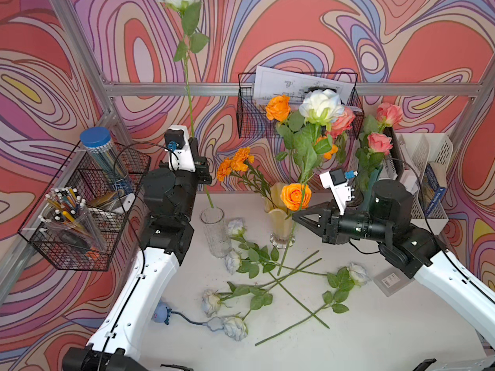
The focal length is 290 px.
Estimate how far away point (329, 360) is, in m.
0.829
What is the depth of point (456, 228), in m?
1.074
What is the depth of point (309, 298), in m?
0.929
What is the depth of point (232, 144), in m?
1.095
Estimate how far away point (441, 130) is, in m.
1.053
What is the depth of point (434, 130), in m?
1.053
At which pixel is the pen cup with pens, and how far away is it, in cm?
(69, 220), 60.4 cm
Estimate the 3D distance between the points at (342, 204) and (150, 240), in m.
0.372
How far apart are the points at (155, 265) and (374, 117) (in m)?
0.738
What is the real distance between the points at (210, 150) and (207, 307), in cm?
58.8
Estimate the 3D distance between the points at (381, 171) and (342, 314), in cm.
45.9
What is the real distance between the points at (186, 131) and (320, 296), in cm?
64.6
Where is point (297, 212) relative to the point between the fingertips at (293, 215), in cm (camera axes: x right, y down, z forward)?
0.9, -0.7, -1.2
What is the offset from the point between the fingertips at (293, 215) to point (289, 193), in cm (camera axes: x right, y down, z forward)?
-0.8, -5.3, 4.0
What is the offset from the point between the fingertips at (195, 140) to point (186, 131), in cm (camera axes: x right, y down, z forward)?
1.2, 1.2, -10.2
